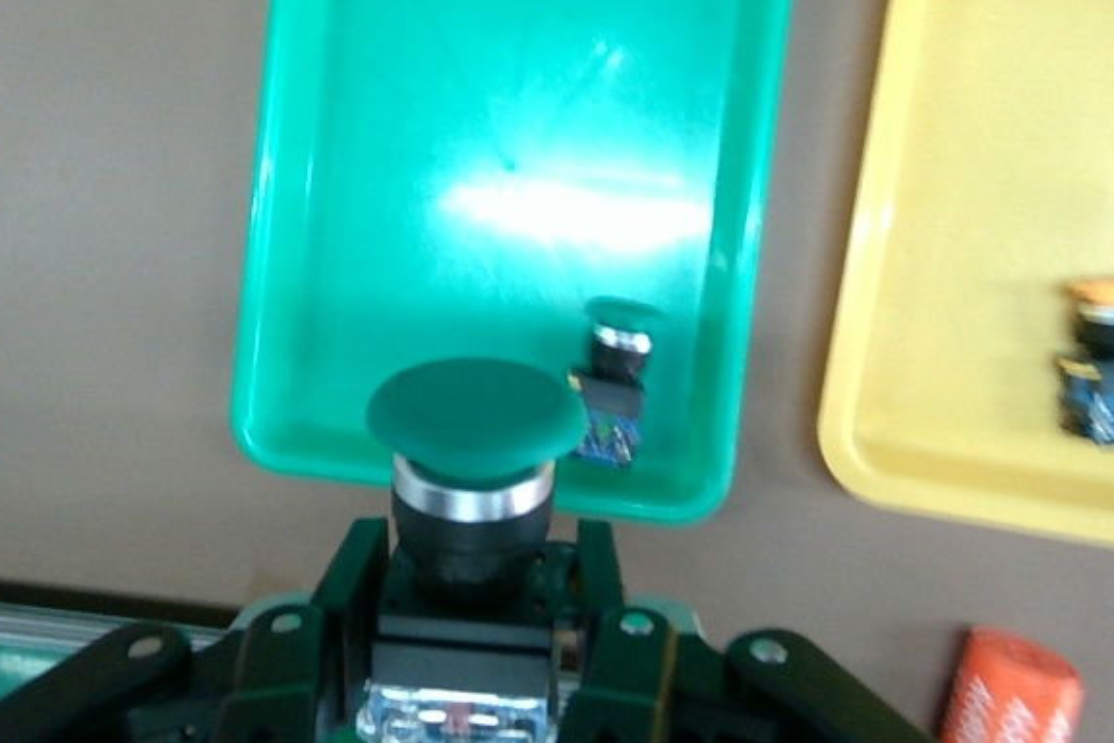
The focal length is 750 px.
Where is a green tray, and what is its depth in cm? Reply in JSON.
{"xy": [527, 24], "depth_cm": 38.3}
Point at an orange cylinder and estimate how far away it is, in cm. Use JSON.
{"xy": [1018, 695], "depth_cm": 34.7}
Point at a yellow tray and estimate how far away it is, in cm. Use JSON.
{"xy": [1004, 192], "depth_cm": 37.1}
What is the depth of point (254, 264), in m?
0.374
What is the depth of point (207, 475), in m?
0.406
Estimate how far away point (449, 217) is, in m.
0.390
